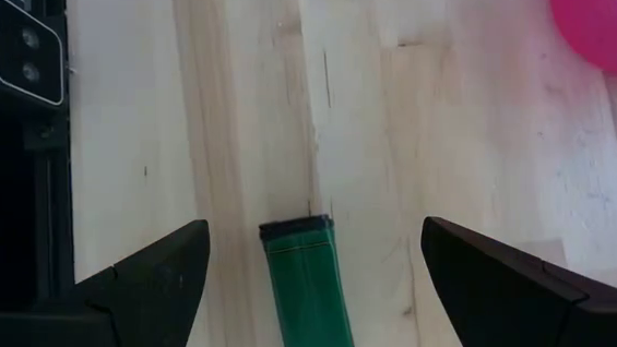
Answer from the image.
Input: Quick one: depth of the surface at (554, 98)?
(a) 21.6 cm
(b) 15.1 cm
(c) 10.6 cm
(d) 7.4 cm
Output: (a) 21.6 cm
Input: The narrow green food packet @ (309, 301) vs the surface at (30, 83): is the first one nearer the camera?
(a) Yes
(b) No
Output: (a) Yes
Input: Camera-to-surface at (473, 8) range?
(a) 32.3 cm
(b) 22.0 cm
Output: (b) 22.0 cm
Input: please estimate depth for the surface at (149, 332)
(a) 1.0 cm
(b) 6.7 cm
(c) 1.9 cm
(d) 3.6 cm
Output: (b) 6.7 cm
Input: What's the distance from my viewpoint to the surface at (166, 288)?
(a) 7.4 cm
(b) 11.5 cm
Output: (a) 7.4 cm
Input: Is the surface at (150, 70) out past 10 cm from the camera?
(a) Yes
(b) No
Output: (a) Yes
